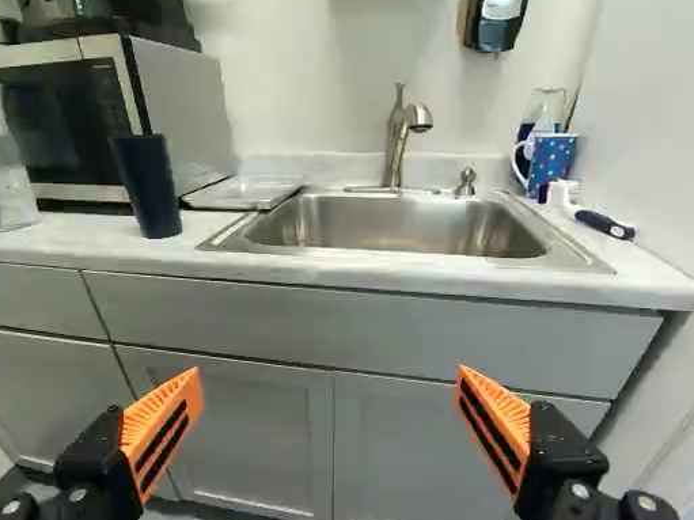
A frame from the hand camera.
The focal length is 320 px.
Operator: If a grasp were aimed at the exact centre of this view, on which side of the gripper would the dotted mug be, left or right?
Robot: Right
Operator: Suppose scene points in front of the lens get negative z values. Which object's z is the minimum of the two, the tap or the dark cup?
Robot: The tap
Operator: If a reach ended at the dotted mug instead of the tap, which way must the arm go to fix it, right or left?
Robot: Left
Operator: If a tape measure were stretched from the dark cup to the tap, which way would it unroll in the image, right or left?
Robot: Right
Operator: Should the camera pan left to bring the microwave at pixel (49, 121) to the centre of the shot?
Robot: Yes
